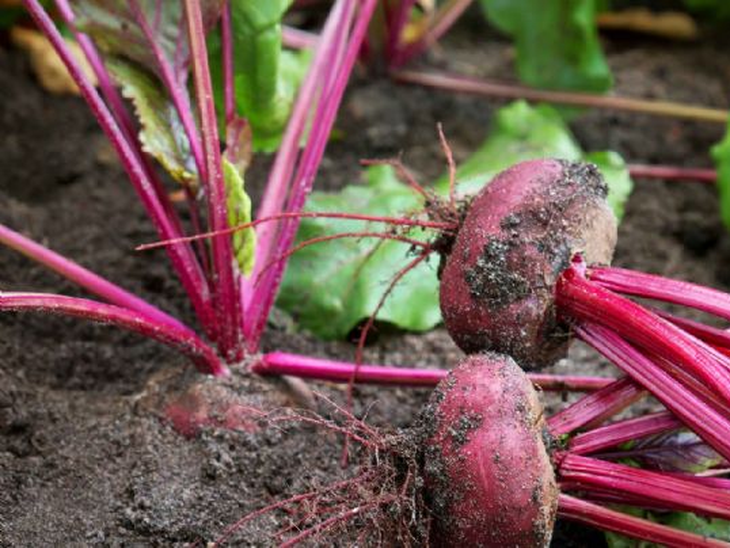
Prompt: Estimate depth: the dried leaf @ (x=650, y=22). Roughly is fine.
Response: 33 inches, roughly.

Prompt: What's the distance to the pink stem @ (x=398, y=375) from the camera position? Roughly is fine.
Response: The depth is 21 inches.

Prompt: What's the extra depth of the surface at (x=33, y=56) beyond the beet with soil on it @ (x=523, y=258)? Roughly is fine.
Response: 10 inches farther.

